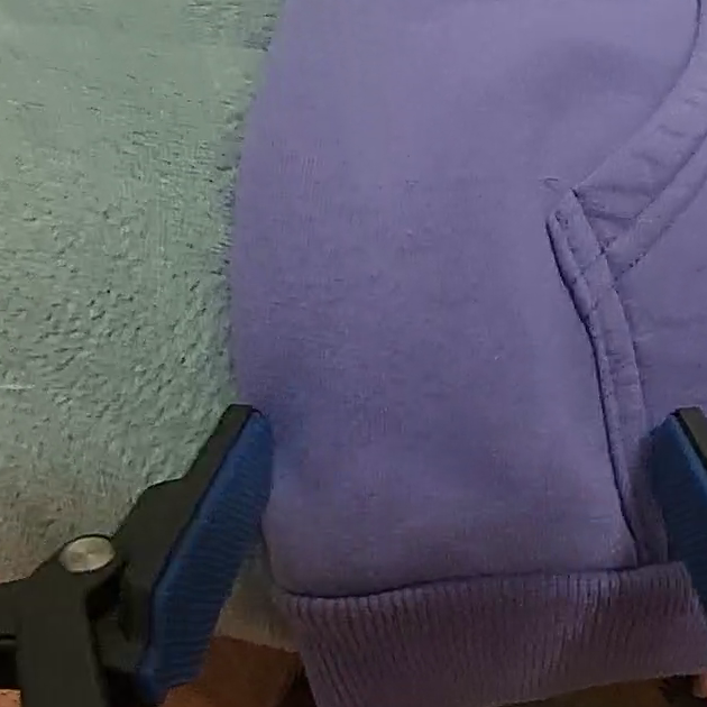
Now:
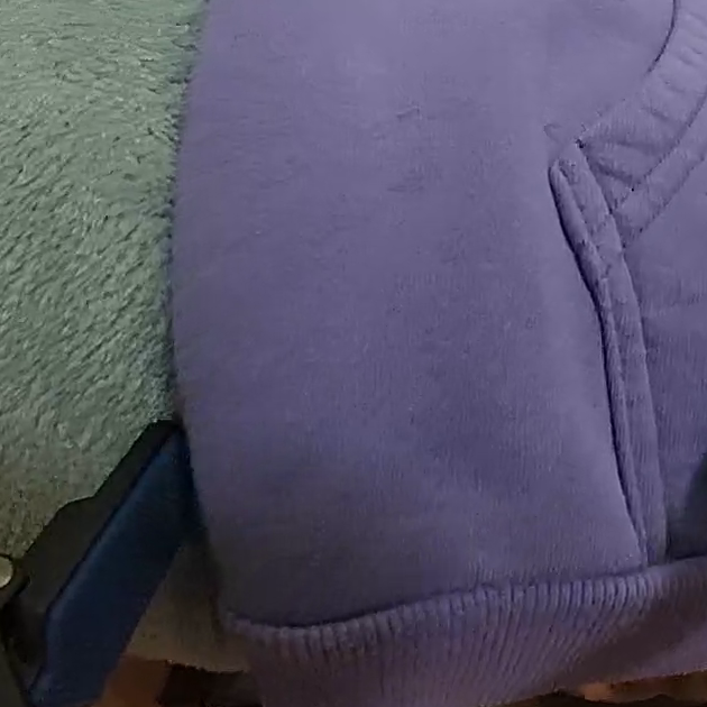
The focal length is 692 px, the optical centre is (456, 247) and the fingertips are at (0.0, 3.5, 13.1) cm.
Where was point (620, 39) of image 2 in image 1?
[622, 91]
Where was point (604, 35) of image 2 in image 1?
[607, 88]
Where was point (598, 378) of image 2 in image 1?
[590, 397]
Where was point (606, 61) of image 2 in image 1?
[606, 114]
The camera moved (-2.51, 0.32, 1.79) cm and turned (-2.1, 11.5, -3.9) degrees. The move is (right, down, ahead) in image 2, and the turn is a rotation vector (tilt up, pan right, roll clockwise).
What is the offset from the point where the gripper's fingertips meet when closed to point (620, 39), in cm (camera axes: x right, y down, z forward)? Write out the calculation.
In image 1: (622, 91)
Lens distortion: small
Without the rotation = (622, 91) rotated by (2.1, -11.5, 3.9) degrees = (492, 76)
Parallax in x = 492 - 620 = -128 px
Pixels from centre = 492 - 456 = 36 px
Depth = (focal length · move right - pixels from centre · move ahead) / parallax = (692 · (-2.51) - 36 · 1.79) / (-128) = (-1736.92 - 64.44) / (-128) = -1801.36 / (-128) = 14.1 cm
Right of the camera ≈ 3.5 cm
Down from the camera ≈ -4.5 cm
Offset = (right, down, depth) - fingertips = (3.5, -4.5, 14.1) - (0.0, 3.5, 13.1) = (3.5, -8.0, 1.0) cm
Between the fingers? no
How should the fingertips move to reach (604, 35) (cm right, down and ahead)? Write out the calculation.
In image 1: (607, 88)
Lens distortion: small
Without the rotation = (607, 88) rotated by (2.1, -11.5, 3.9) degrees = (478, 71)
Parallax in x = 478 - 604 = -126 px
Pixels from centre = 478 - 456 = 22 px
Depth = (focal length · move right - pixels from centre · move ahead) / parallax = (692 · (-2.51) - 22 · 1.79) / (-126) = (-1736.92 - 39.38) / (-126) = -1776.3 / (-126) = 14.1 cm
Right of the camera ≈ 3.2 cm
Down from the camera ≈ -4.6 cm
Offset = (right, down, depth) - fingertips = (3.2, -4.6, 14.1) - (0.0, 3.5, 13.1) = (3.2, -8.1, 1.0) cm
Between the fingers? no
